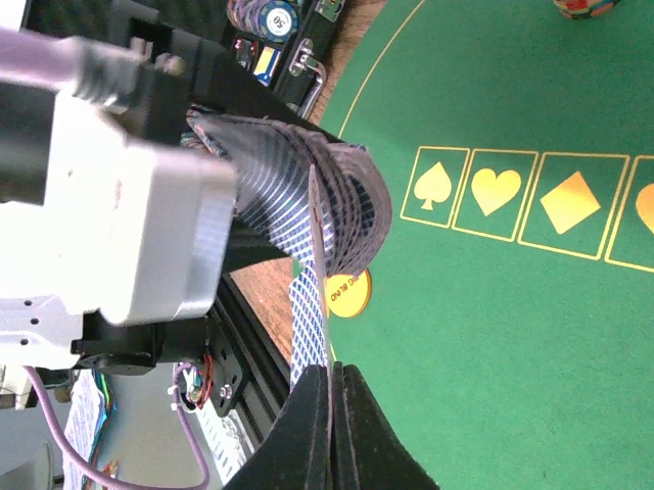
Input: camera to point <513, 76> distance pls
Output: 25 centimetres
Input: Can you tell how far point <64, 93> is from the camera?
Output: 8 centimetres
Input: So is point <164, 305> further from the camera than 20 centimetres, would you say?
Output: no
